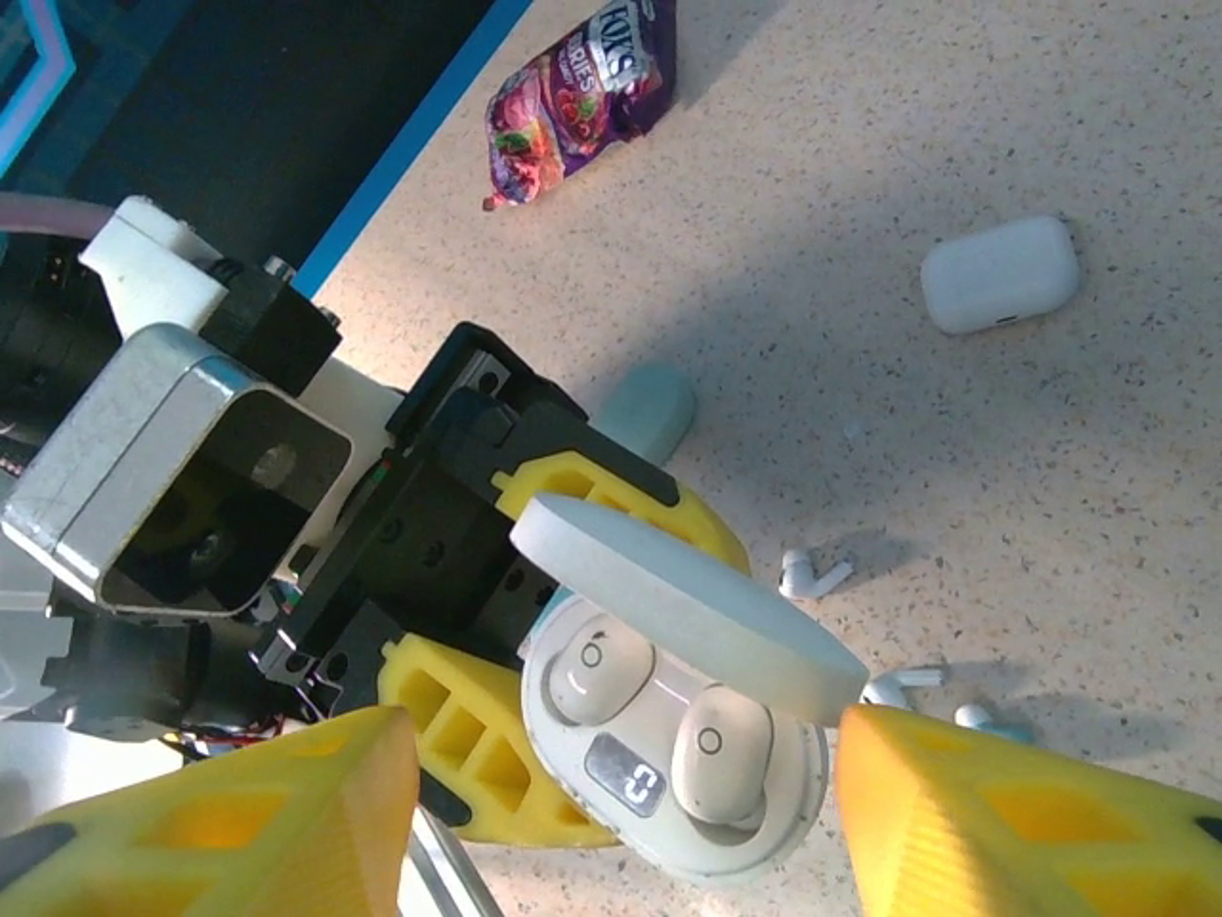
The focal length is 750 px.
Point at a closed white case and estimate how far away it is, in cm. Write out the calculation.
Position in the image: (999, 276)
Edge pixels: (988, 229), (1012, 321)
Apparent size = sqrt((1012 - 988)^2 + (321 - 229)^2) = 95 px
Actual size: about 4.3 cm
Depth = focal length * actual size / apparent size = 750 * 4.3 / 95 = 33.9 cm
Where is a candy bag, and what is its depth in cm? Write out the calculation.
Position in the image: (585, 86)
Edge pixels: (491, 167), (675, 33)
Apparent size = sqrt((675 - 491)^2 + (167 - 33)^2) = 228 px
Actual size: about 15.1 cm
Depth = focal length * actual size / apparent size = 750 * 15.1 / 228 = 49.7 cm
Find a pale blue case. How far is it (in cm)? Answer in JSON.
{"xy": [640, 402], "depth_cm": 38.1}
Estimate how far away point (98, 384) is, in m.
0.116
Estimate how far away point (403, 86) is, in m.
0.652
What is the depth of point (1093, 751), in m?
0.260
